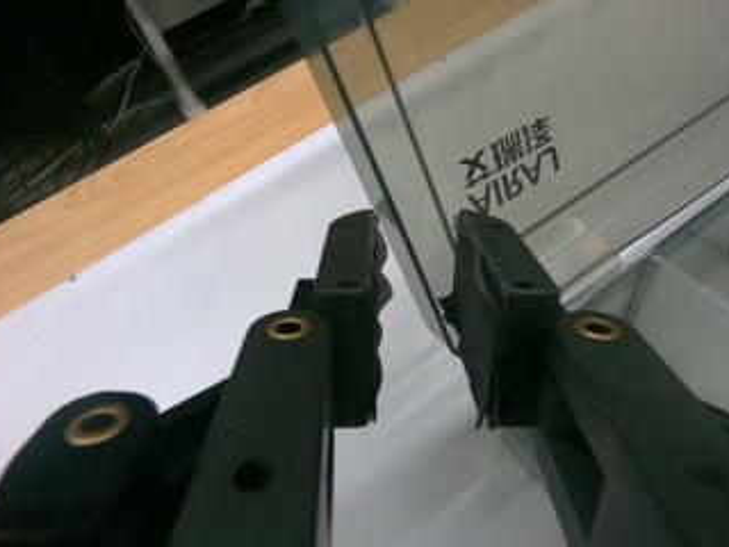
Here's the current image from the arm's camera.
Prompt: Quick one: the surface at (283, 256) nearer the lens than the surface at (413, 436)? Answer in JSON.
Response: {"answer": false}

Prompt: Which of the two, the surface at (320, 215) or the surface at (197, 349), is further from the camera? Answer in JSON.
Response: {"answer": "surface at (320, 215)"}

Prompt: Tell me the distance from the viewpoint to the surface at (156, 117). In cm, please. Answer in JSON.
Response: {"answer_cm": 156.7}

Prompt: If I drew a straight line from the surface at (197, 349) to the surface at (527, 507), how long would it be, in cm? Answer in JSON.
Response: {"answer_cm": 11.8}

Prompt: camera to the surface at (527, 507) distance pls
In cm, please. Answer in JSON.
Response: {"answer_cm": 12.5}

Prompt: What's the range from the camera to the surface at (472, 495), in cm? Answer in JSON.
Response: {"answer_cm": 12.9}

